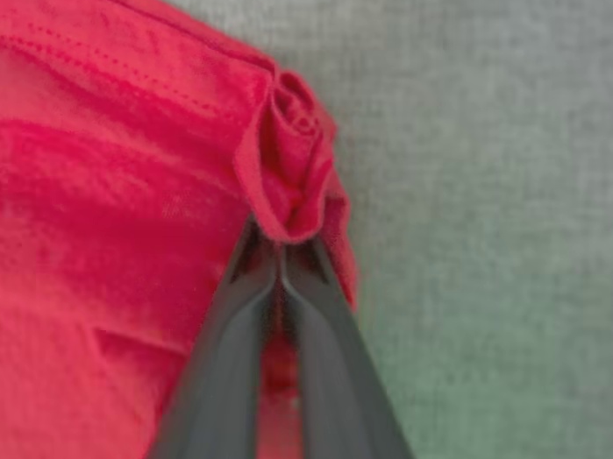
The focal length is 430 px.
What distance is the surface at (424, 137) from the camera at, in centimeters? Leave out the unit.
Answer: 9.4
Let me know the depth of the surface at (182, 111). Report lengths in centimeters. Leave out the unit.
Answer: 9.3
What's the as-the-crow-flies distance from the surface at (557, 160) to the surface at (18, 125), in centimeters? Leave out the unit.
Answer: 12.2
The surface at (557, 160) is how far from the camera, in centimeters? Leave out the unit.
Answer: 9.5
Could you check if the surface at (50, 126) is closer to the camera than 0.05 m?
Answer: No.
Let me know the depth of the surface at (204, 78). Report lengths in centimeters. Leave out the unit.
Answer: 9.2
